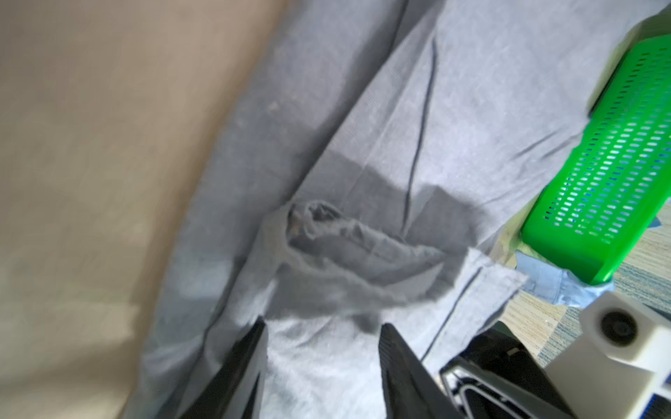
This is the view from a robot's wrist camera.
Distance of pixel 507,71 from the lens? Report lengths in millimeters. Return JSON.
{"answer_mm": 92}
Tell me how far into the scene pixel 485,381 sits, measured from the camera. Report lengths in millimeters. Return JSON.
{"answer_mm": 133}
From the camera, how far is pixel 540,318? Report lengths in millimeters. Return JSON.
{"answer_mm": 517}
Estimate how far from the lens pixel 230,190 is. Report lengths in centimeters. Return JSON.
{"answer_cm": 6.8}
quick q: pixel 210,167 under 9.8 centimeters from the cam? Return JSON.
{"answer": true}
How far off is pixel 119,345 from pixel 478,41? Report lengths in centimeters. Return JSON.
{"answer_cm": 14.3}
